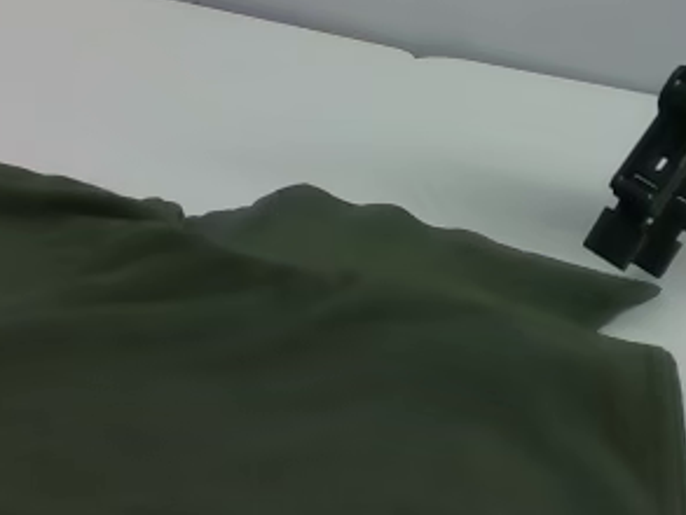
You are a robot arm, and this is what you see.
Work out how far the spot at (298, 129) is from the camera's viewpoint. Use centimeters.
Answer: Depth: 77.3 centimeters.
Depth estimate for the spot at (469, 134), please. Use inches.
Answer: Maybe 31.0 inches.
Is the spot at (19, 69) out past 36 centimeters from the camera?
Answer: yes
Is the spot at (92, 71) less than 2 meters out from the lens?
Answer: yes
